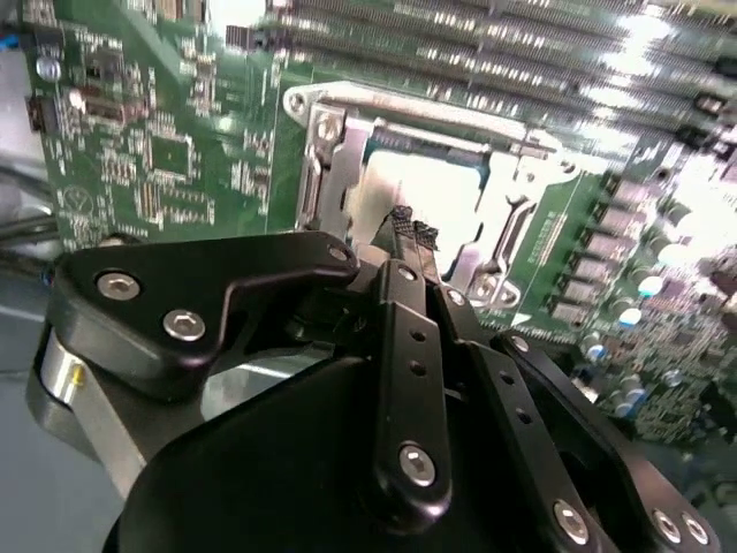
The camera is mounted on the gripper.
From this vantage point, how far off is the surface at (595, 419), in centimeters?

Around 9.9 cm.

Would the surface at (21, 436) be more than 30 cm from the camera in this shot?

No.

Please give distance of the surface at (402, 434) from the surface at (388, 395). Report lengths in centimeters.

Around 0.8 cm.

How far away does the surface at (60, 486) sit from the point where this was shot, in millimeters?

Around 153 mm.

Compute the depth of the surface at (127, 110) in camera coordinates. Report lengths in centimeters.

Around 15.2 cm.

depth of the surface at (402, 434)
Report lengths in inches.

Around 2.6 in.

